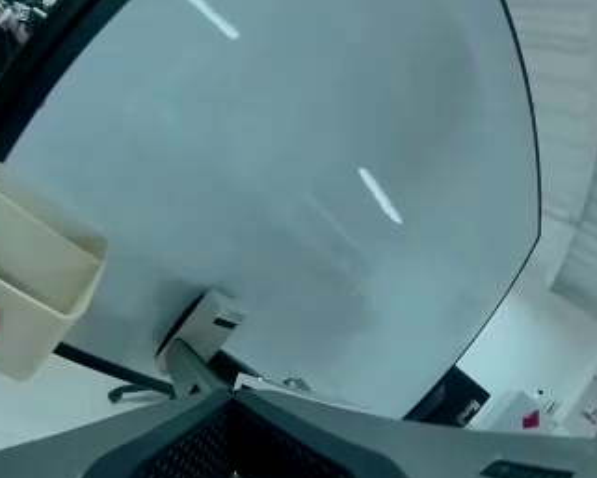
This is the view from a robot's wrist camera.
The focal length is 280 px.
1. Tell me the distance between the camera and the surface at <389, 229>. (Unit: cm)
43.4cm
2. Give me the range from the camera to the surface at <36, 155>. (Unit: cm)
16.7cm
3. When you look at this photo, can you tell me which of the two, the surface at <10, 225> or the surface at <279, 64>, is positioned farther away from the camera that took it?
The surface at <279, 64>
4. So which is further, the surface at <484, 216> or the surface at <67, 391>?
The surface at <67, 391>
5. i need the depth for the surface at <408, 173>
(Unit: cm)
40.7cm
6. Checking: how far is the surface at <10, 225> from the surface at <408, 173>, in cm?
46.1cm
